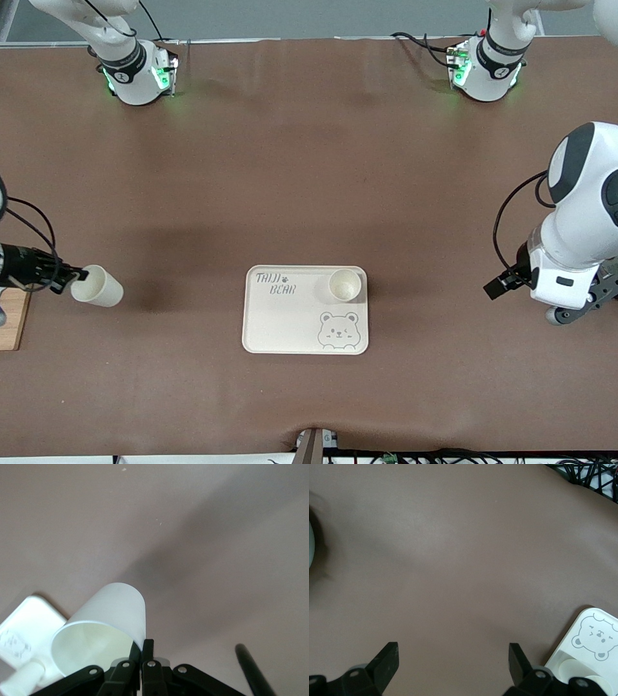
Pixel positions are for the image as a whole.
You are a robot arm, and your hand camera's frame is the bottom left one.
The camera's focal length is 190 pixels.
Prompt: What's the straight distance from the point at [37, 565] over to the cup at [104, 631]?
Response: 296 millimeters.

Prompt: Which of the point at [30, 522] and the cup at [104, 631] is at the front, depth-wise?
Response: The cup at [104, 631].

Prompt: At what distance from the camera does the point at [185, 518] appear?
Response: 301 millimeters.

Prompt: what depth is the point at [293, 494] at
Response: 260 millimeters.

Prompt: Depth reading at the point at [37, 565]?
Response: 400 millimeters.

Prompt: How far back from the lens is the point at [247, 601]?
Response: 344 millimeters.

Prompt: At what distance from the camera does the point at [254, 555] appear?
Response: 307 millimeters.

